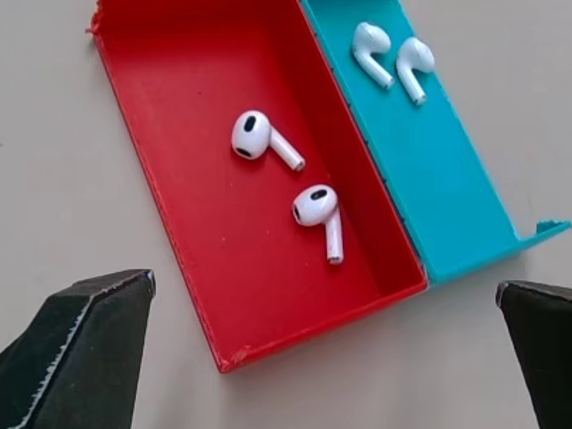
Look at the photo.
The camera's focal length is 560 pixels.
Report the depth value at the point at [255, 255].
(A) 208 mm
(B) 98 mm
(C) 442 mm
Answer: A
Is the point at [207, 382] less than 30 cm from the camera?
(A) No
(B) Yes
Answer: B
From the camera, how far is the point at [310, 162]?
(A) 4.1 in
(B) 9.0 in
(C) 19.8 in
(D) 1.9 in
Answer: B
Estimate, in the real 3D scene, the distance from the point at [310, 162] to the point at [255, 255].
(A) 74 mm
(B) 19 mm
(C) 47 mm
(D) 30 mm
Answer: C
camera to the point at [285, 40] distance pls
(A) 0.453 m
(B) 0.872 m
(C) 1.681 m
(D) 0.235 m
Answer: D
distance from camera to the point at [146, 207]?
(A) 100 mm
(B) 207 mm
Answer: B
